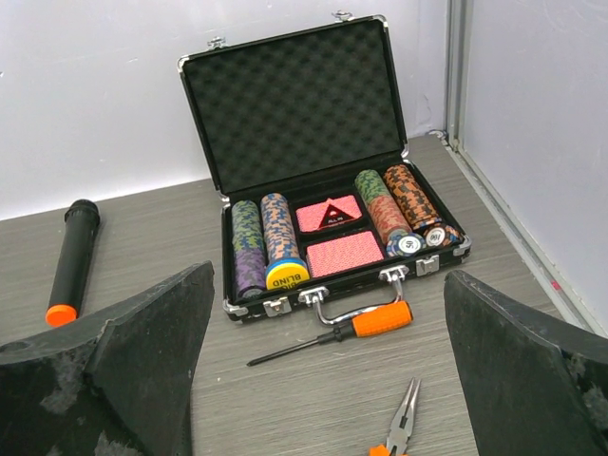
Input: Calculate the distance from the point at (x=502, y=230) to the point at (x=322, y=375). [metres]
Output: About 0.305 metres.
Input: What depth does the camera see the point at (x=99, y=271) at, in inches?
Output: Somewhere near 24.5 inches.
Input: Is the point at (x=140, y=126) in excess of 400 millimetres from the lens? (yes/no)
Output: Yes.
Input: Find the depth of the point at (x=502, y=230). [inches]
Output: Looks like 20.8 inches.
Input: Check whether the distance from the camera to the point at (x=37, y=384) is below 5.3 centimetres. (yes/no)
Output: No.
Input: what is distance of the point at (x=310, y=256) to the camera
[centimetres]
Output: It's roughly 52.4 centimetres from the lens.
